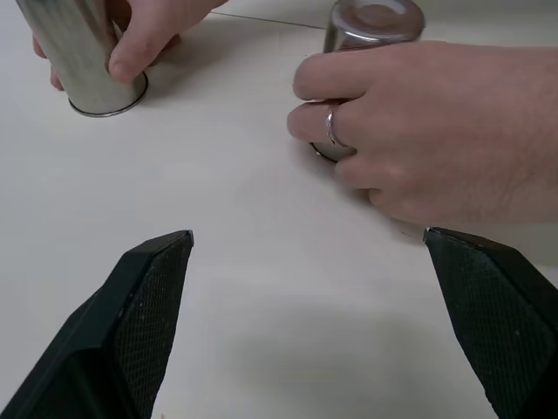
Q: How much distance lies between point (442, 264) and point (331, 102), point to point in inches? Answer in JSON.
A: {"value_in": 4}
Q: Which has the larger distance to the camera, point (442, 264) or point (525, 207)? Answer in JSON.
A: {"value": "point (525, 207)"}
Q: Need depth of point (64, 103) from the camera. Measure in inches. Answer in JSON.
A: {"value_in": 10}
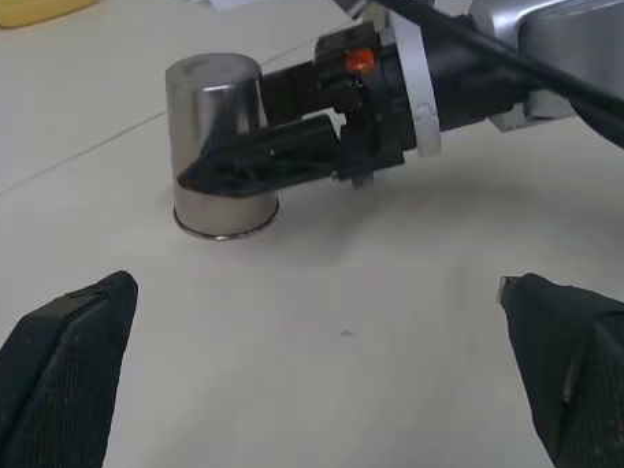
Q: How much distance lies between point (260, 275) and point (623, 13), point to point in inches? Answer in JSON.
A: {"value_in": 7}
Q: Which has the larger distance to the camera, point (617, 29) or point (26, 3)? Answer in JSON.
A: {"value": "point (26, 3)"}
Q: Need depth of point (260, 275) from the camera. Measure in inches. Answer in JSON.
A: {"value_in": 10}
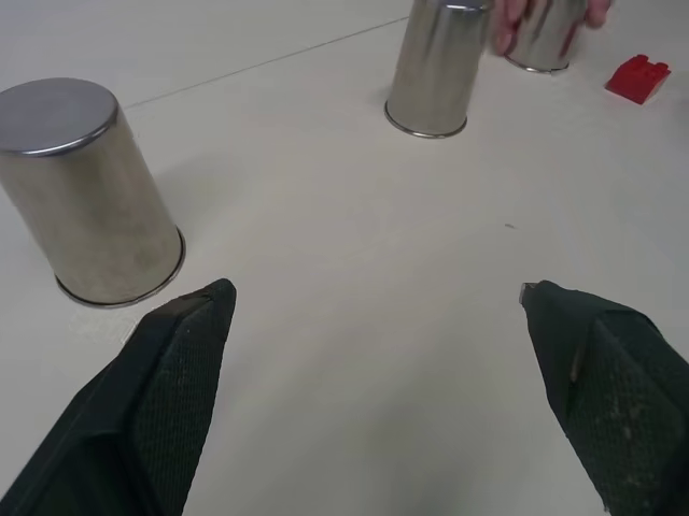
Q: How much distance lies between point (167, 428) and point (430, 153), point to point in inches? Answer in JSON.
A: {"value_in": 10}
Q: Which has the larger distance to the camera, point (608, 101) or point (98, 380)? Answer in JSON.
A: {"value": "point (608, 101)"}
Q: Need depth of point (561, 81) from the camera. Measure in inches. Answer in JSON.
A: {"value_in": 14}
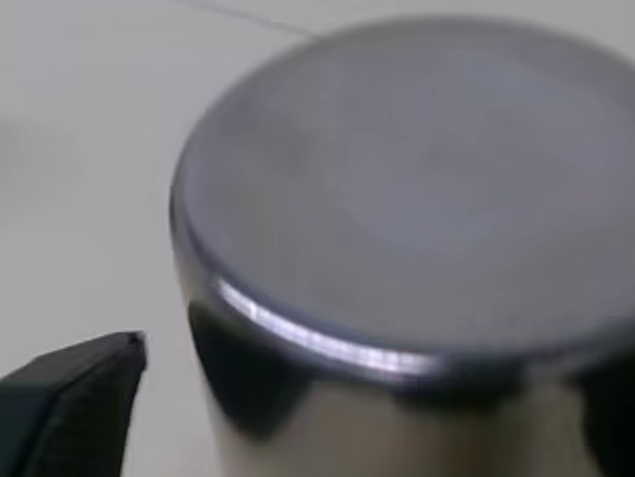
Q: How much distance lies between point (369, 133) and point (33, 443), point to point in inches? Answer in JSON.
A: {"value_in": 2}
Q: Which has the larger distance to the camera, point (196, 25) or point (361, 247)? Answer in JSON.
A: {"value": "point (196, 25)"}
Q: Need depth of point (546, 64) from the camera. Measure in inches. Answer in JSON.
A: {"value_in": 4}
